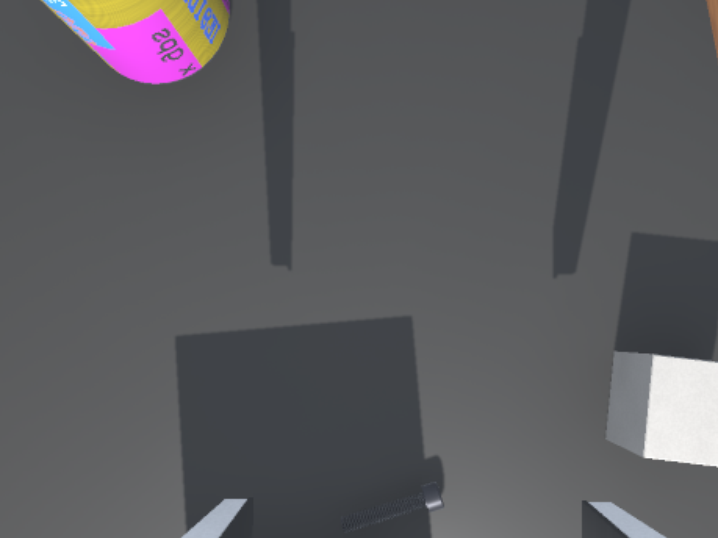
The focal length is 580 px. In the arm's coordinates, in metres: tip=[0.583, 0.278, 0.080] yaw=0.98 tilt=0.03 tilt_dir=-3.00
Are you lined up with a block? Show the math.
Block: at (682, 408)
Going straight down, the gripper lands at: (409, 473)
Gap right in the image ~ 0.081 m
Gap up in the image ~ 0.028 m
Image right, in the arm's axes = (cos(yaw), sin(yaw)) = (cos(0.98), sin(0.98)) = (0.557, 0.830)
Image up, in the arm's axes = (-sin(yaw), cos(yaw)) = (-0.830, 0.557)
Move = gap right * image right + gap up * image up = 0.081 * (0.557, 0.830) + 0.028 * (-0.830, 0.557) = (0.022, 0.083) m
Target = tip + move = (0.583, 0.278) + (0.022, 0.083) = (0.605, 0.361) m
Distance to move = sqrt(0.022**2 + 0.083**2) = 0.086 m
Lined up (within 0.02 m)? 0.086 >= 0.02, so no
